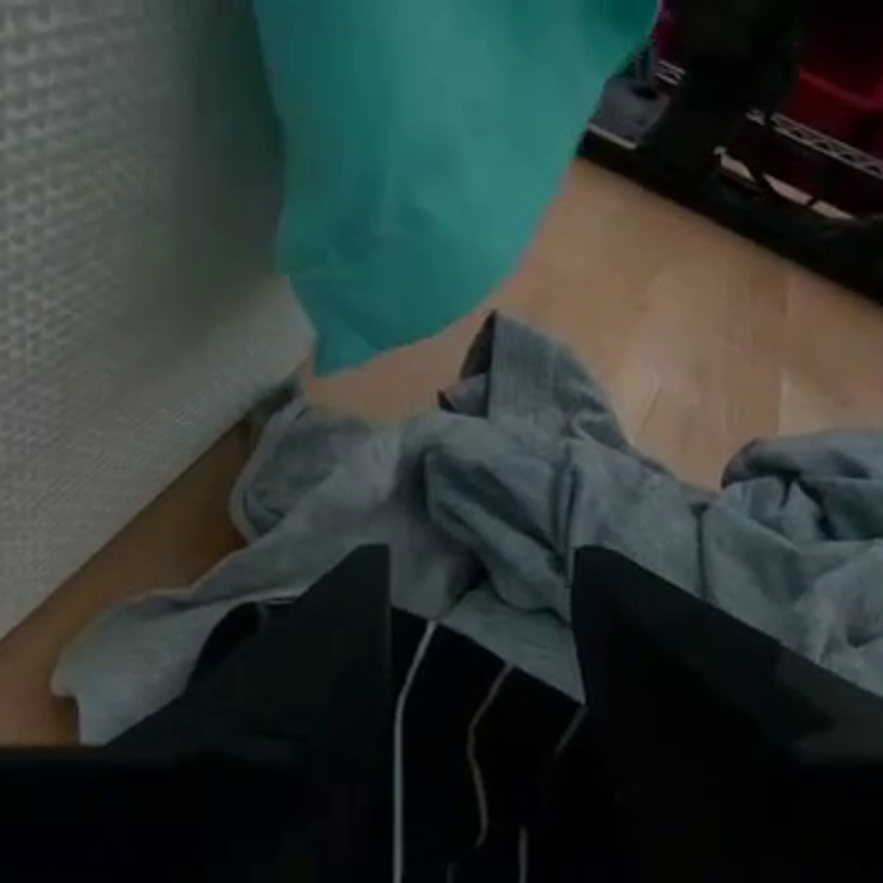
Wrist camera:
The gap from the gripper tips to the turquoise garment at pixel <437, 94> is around 3 in.
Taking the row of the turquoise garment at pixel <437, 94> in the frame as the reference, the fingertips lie below it.
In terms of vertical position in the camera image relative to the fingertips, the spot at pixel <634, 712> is further down.
